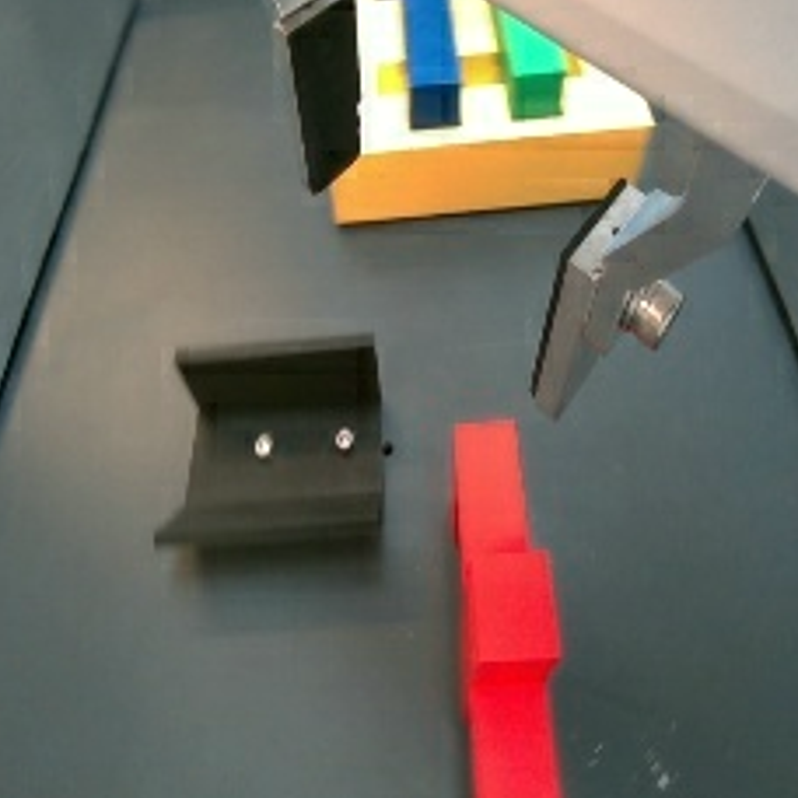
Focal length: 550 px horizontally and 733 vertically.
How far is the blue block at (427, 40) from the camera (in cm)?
39.1
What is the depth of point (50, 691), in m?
0.292
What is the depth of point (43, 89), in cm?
47.0
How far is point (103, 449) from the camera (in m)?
0.355
